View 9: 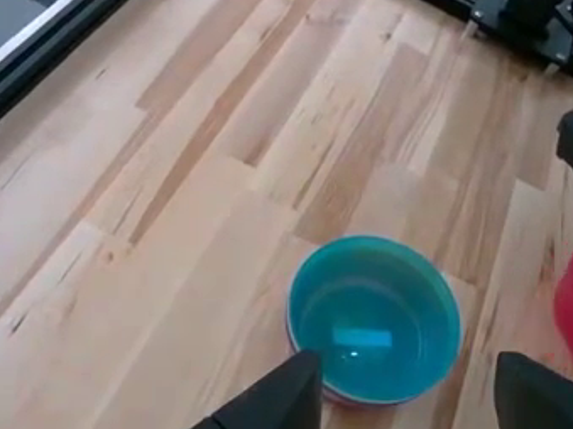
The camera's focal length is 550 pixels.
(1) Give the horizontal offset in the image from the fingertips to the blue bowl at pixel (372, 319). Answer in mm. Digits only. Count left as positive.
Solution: +8
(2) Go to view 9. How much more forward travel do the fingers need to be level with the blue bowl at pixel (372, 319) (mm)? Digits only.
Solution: 285
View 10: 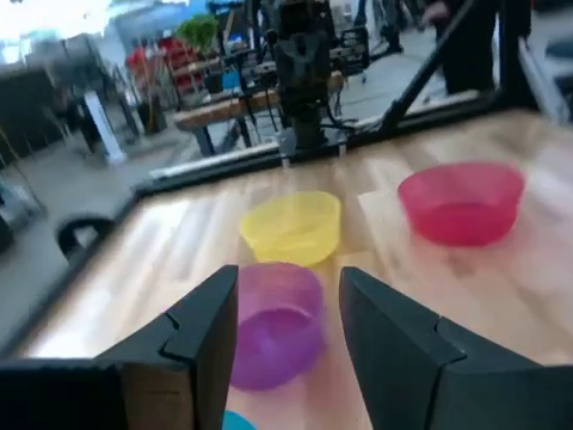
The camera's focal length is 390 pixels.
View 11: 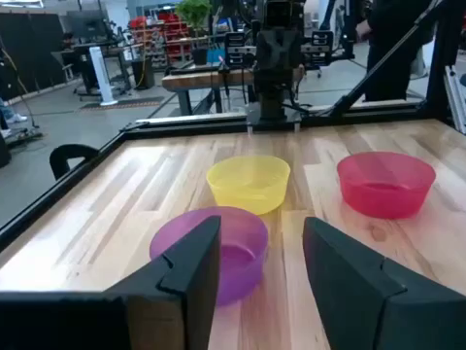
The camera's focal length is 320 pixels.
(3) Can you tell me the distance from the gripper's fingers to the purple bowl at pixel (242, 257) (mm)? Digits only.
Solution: 252
